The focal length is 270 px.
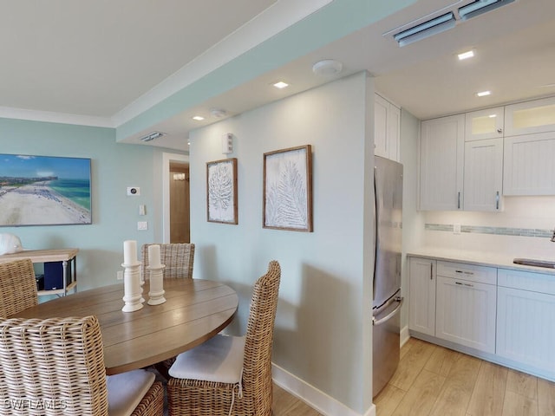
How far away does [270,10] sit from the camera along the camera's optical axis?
159cm

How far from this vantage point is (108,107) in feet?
10.5

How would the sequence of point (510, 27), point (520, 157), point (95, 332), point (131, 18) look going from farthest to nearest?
point (520, 157), point (131, 18), point (510, 27), point (95, 332)

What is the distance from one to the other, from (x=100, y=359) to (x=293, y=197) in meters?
1.43

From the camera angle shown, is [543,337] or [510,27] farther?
[543,337]

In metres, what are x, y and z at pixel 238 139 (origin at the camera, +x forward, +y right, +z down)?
(2.51, -0.36, -0.63)

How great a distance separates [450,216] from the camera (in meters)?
3.09

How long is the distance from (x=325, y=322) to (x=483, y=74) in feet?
6.91

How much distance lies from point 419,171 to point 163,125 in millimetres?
2832

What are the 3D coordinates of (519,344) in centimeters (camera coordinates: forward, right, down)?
(227, 202, 114)

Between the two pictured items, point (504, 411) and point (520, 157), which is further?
point (520, 157)

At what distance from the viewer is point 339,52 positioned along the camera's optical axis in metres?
1.43

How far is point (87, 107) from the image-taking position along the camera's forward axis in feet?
10.3

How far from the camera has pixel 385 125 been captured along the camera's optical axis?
231cm

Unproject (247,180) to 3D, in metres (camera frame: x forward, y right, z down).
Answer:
(2.43, -0.27, -0.24)

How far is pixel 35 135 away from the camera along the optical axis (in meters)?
3.27

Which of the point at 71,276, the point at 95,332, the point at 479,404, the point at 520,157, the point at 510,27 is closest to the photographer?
the point at 95,332

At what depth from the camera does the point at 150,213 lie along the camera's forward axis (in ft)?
13.0

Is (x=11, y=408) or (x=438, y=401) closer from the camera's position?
(x=11, y=408)

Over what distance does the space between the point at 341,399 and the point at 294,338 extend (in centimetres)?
49

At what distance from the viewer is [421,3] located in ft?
3.52

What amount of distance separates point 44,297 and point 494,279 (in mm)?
4824

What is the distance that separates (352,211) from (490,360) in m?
2.11
